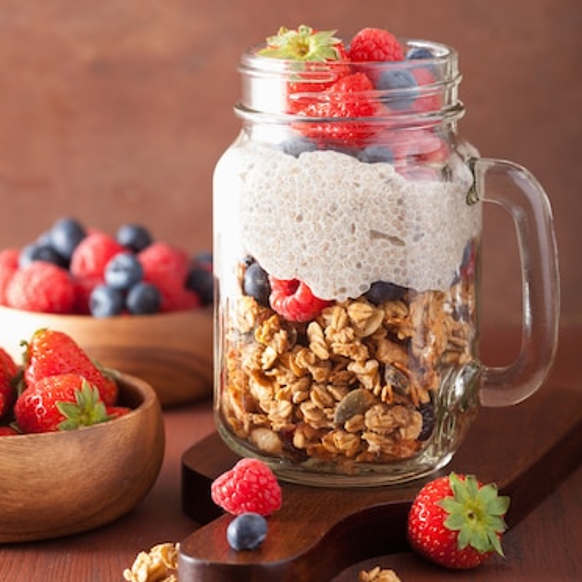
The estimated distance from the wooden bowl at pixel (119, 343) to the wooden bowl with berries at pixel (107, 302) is 1.7 centimetres.
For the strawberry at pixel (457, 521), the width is 2.8 centimetres.
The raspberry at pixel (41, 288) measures 2.5 centimetres across.
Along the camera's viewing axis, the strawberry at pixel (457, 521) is 60.1 centimetres out.
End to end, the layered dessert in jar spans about 13.1 centimetres.
